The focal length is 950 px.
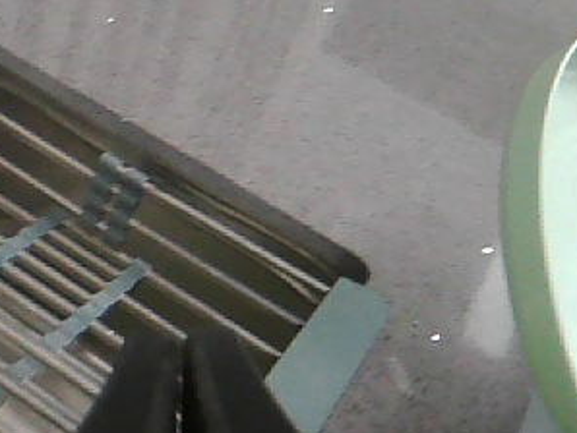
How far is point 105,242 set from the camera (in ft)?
2.070

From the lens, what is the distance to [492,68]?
984 mm

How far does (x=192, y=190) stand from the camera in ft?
2.158

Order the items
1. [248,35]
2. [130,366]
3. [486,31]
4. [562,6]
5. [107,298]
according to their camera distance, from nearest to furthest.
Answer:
[130,366] → [107,298] → [248,35] → [486,31] → [562,6]

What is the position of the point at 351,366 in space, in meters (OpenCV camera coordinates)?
(0.033, 0.082, 0.538)

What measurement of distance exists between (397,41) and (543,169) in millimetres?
657

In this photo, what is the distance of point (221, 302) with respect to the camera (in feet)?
2.008

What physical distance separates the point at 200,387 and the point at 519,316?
0.244 m

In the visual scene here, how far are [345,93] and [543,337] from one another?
52.4 cm

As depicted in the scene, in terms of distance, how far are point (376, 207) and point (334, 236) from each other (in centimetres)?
6.2

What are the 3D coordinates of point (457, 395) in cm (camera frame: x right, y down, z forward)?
(9.3, 10.0, 55.8)

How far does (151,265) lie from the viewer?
2.063ft

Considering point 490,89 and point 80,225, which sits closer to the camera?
point 80,225

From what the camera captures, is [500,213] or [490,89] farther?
[490,89]

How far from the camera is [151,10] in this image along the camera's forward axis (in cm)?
82.2

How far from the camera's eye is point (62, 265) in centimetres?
60.4

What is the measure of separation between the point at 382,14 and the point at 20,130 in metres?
0.484

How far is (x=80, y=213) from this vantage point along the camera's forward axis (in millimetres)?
633

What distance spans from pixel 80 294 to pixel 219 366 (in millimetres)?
493

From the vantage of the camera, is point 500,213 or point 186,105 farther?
point 186,105

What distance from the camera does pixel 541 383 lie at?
334 millimetres

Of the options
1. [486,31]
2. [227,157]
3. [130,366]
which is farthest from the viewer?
[486,31]

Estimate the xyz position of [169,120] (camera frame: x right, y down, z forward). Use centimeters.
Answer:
(-8.7, -6.9, 68.4)
